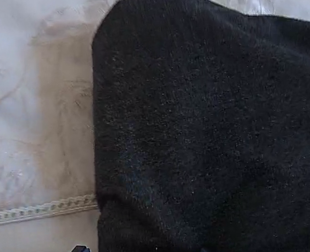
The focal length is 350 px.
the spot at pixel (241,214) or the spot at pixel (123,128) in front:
The spot at pixel (241,214).
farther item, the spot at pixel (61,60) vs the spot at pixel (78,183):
The spot at pixel (61,60).
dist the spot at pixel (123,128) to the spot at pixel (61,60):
7.6 cm.
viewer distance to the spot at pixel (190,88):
16.0 cm.
